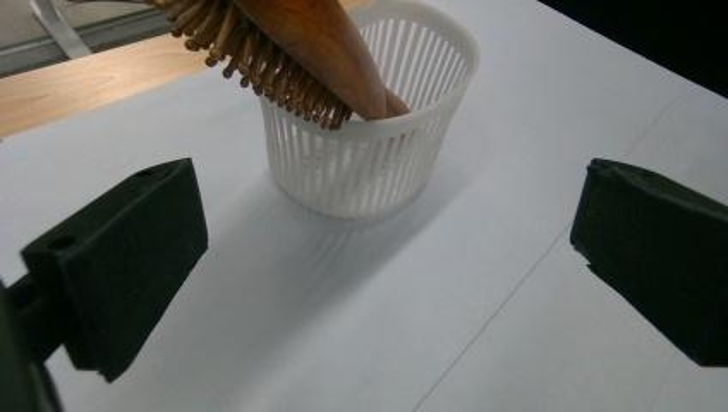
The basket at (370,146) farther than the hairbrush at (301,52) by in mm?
67

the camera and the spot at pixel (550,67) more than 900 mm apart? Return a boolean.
False

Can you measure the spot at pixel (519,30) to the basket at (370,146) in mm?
373

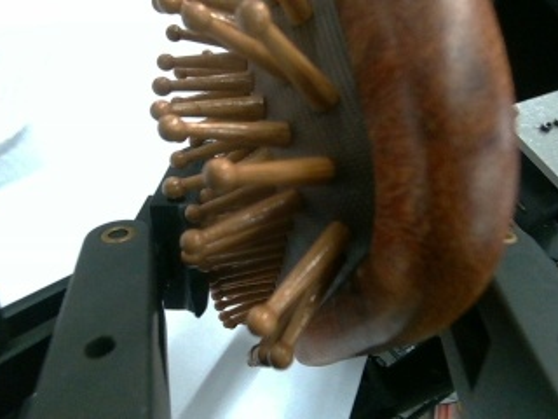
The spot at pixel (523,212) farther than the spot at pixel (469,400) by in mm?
128

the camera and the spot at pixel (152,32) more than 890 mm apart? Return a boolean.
False

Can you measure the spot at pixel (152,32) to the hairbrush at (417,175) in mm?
423

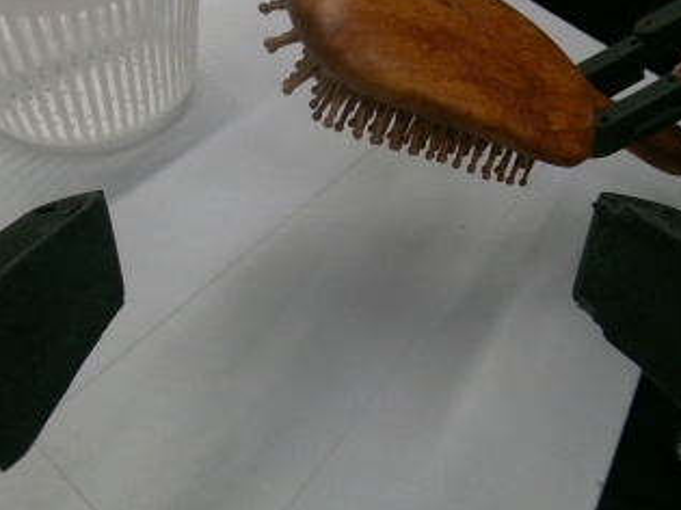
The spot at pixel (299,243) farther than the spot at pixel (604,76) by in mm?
43

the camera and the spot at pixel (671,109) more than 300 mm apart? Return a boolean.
False

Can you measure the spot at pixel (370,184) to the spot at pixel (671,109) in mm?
149

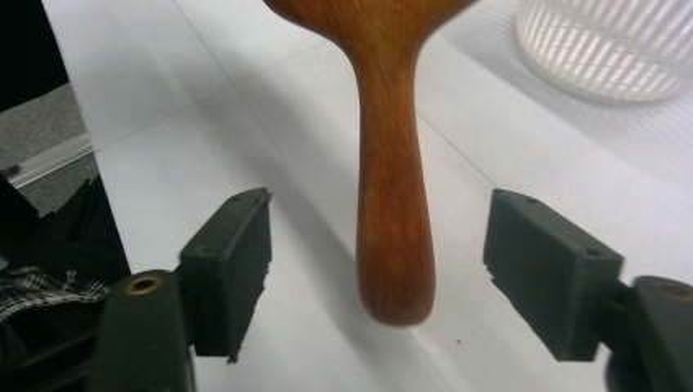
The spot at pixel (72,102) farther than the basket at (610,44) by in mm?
953

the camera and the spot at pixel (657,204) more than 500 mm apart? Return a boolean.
False

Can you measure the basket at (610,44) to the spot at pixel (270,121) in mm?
250

